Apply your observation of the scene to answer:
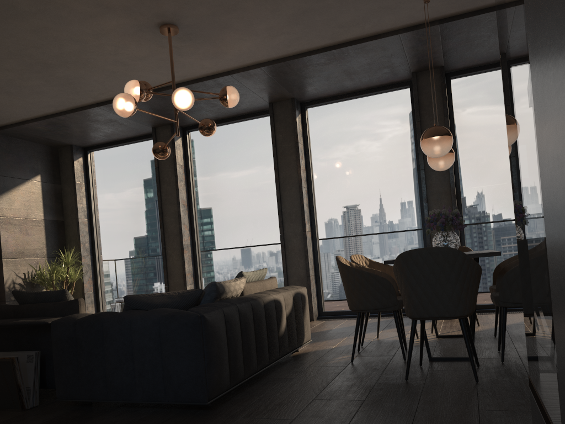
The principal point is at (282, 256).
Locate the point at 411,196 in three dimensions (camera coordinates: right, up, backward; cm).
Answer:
(167, 78, -631)

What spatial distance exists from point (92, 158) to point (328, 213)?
13.7 feet

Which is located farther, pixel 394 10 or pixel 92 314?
pixel 394 10

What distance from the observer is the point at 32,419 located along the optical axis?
2.95 meters

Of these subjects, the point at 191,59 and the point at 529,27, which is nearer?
the point at 529,27

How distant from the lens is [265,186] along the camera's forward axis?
23.1ft

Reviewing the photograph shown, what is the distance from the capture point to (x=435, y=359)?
11.8ft

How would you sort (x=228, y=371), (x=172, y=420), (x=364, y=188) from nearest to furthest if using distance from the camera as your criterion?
(x=172, y=420)
(x=228, y=371)
(x=364, y=188)

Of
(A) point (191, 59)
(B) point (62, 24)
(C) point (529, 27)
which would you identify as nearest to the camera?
(C) point (529, 27)

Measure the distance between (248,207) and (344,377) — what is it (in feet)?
13.8

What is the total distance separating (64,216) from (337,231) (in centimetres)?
455

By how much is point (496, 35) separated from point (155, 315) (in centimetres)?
461

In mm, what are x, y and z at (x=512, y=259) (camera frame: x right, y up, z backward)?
(2036, -22, -4317)

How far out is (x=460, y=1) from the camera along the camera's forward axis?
14.6 feet

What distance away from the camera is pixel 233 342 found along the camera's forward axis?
9.88 feet

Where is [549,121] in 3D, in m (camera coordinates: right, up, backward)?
(0.25, 0.13, -0.46)

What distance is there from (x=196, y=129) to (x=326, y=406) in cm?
567

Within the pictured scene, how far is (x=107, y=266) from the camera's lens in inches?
317

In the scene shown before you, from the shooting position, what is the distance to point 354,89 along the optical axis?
6.43m

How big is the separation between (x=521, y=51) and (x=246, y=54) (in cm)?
501

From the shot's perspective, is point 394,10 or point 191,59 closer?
point 394,10

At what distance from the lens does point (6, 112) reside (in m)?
6.30

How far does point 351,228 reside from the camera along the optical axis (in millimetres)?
6604
